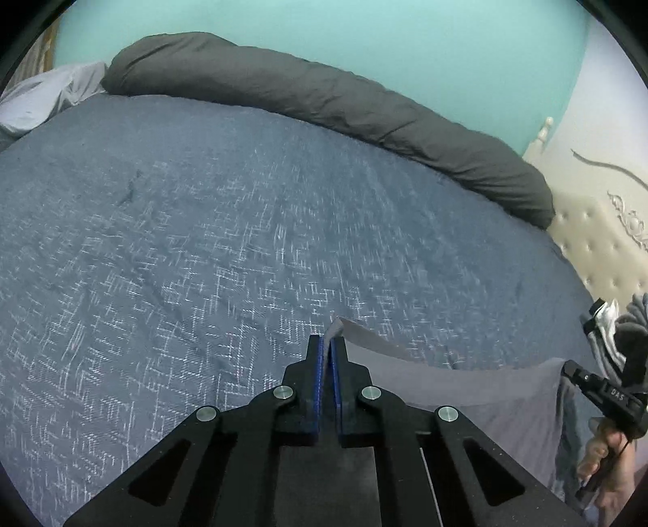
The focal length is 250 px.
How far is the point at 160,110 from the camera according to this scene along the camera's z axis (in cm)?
38.7

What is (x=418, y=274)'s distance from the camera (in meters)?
0.28

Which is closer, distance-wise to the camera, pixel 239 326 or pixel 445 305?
pixel 239 326

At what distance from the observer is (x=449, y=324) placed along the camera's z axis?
23.8cm

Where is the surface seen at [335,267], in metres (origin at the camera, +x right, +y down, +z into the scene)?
(0.011, -0.007, 0.235)

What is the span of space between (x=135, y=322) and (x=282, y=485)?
0.444 ft

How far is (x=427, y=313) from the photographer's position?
0.24m

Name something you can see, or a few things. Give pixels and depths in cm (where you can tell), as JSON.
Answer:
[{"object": "tufted cream headboard", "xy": [595, 251]}, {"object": "long dark grey pillow", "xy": [324, 97], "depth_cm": 54.5}, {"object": "blue blanket", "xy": [243, 251], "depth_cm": 20.8}]

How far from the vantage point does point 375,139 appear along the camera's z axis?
62.2 centimetres

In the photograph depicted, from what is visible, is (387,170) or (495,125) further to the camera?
(495,125)

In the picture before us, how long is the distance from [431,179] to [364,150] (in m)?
0.21

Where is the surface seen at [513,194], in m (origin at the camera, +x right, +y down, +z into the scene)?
(0.722, -0.305, 0.711)

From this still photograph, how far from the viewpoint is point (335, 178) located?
378 millimetres

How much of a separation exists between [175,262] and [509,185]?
1.02m

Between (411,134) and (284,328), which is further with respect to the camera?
(411,134)

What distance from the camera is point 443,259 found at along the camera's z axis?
33.0cm

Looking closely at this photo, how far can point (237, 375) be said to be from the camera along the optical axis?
0.453 ft

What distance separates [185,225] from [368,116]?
60.4 centimetres
